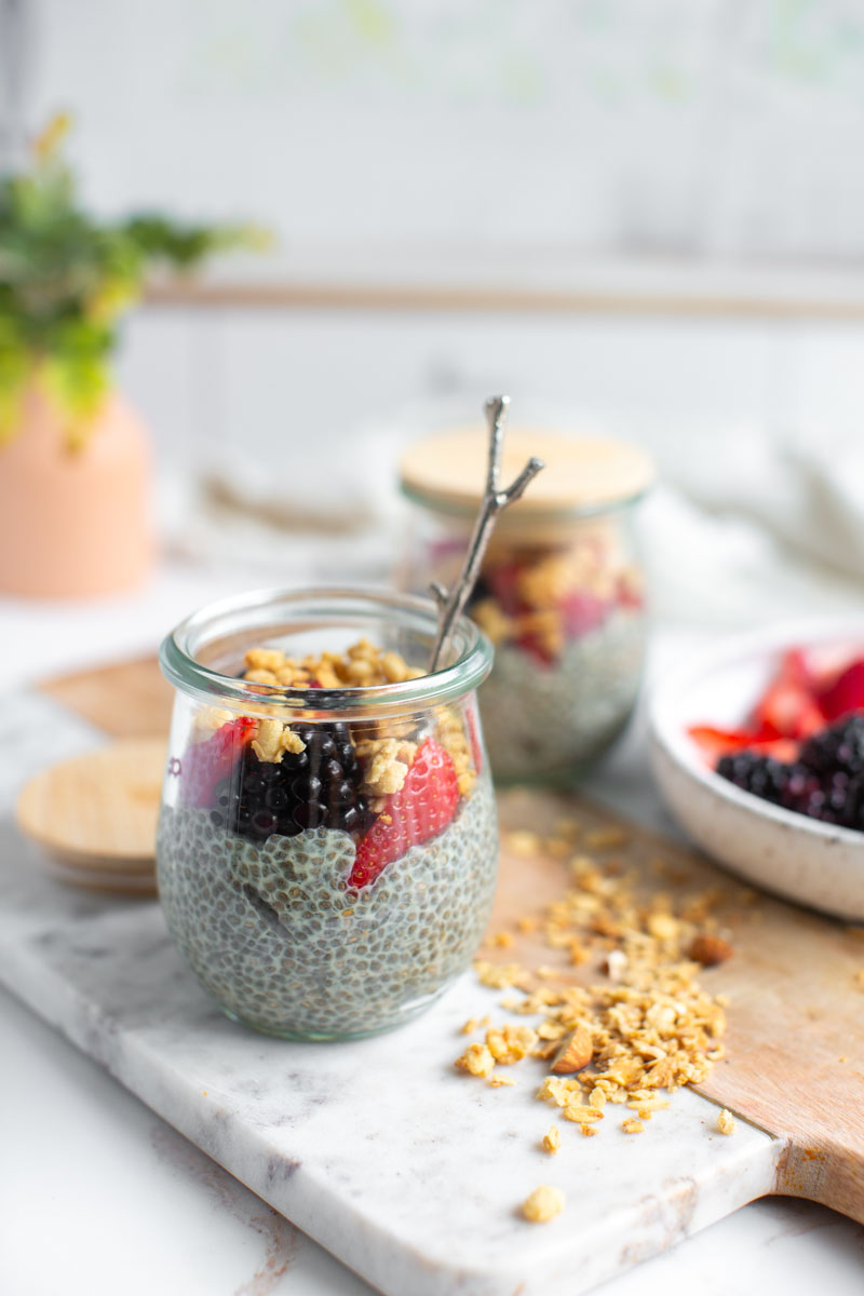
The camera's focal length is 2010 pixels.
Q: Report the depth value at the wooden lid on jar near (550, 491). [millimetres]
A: Maybe 528 millimeters.
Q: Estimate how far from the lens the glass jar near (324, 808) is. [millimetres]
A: The glass jar near (324, 808) sits about 407 millimeters away.
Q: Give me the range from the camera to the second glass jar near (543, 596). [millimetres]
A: Maybe 534 millimeters.
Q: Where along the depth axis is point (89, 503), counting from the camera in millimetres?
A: Roughly 708 millimeters.
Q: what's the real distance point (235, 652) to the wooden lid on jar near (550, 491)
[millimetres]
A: Estimated: 116 millimeters.
